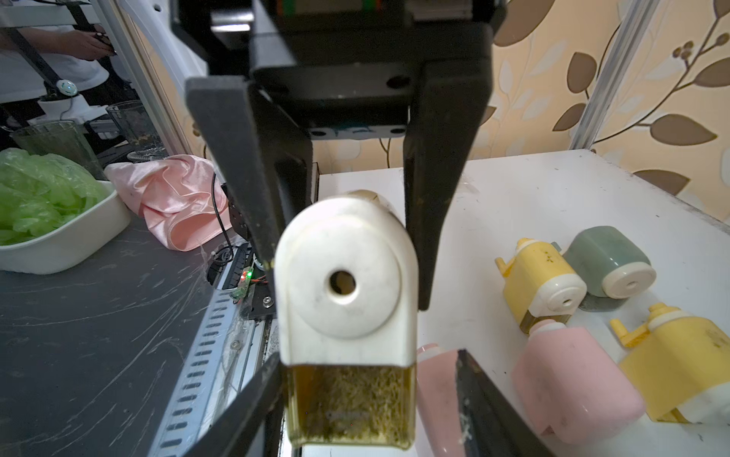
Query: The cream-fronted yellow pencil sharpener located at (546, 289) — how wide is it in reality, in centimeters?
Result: 8.3 cm
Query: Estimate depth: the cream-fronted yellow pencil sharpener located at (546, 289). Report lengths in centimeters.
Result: 26.1 cm
